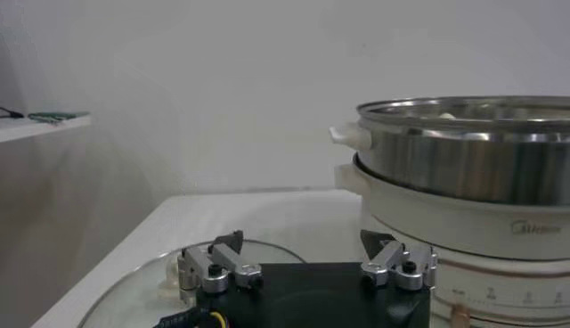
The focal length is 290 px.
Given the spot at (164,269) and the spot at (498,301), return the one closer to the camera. The spot at (498,301).
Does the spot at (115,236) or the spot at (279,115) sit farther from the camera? The spot at (115,236).
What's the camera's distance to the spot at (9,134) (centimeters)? 41.8 cm.
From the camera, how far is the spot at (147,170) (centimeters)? 70.2 cm.
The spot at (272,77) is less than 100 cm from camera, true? Yes.
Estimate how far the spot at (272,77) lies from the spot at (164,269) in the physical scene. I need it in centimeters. 42.7 cm.
